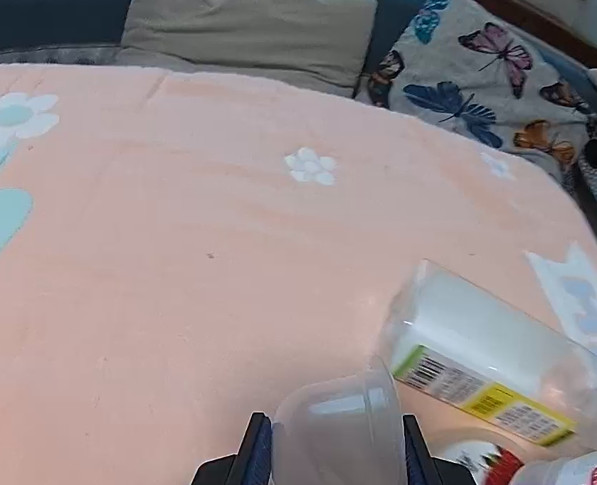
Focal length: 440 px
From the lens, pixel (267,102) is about 38 centimeters away.
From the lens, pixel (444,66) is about 93 centimeters away.
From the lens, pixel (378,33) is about 99 centimeters away.
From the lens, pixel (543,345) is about 20 centimeters away.
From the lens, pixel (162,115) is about 33 centimeters away.
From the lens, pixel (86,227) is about 24 centimeters away.
